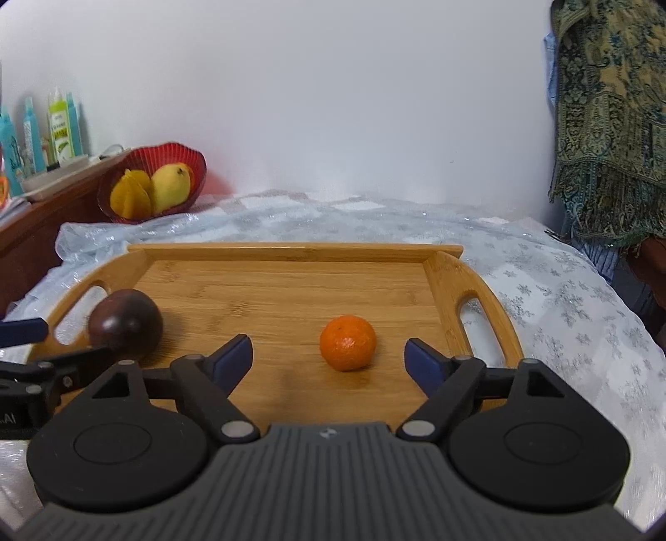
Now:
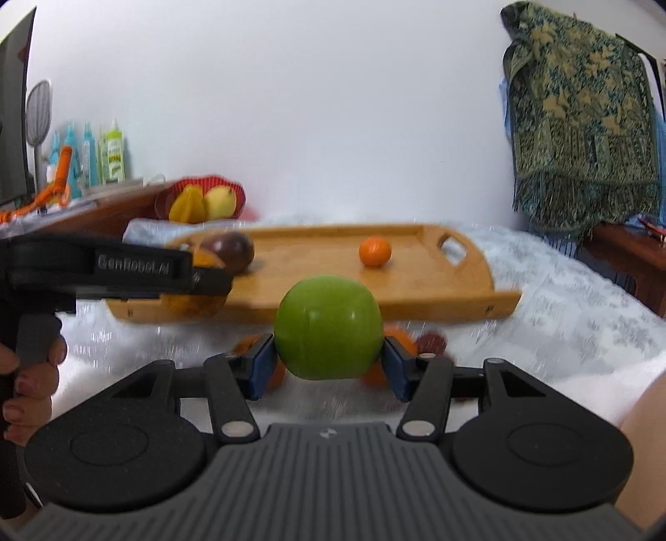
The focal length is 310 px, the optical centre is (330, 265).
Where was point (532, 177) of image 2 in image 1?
[579, 166]
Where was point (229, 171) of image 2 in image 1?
[191, 139]
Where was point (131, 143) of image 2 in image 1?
[86, 108]
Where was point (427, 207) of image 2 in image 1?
[441, 183]
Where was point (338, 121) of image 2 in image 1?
[328, 69]
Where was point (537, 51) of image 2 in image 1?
[594, 7]
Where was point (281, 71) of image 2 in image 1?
[254, 7]
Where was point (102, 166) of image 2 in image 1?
[51, 142]
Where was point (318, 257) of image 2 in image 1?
[261, 326]
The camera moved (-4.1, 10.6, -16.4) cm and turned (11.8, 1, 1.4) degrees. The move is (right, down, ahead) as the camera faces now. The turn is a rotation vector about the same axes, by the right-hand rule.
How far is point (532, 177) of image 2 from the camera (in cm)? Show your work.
Match in image 1: (579, 166)
Lens distortion: too large to triangulate
Depth ≈ 60.5 cm
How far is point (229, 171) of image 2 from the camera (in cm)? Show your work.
Match in image 1: (191, 139)
Lens distortion: too large to triangulate
Depth ≈ 79.4 cm
